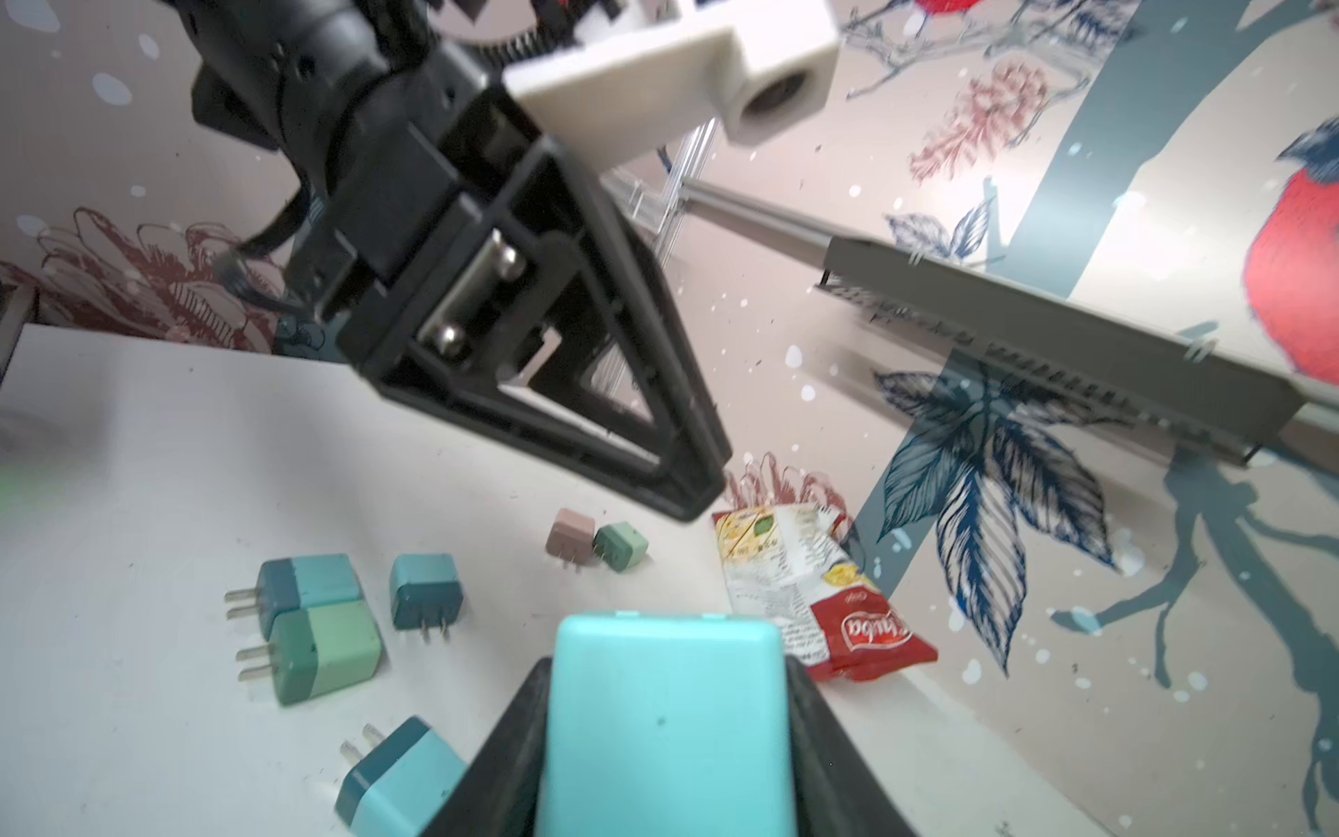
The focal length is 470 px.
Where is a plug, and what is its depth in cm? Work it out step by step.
Location: (323, 649)
Edges: (293, 610), (321, 693)
Span in pixels = √((321 − 293)² + (693 − 610)²) = 88 px
Physical span ≈ 4.6 cm
Depth = focal length × physical span ÷ span in pixels = 470 × 4.6 ÷ 88 = 24.6 cm
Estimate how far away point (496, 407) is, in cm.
10.7
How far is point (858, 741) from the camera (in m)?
0.416
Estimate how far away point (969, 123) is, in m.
0.628
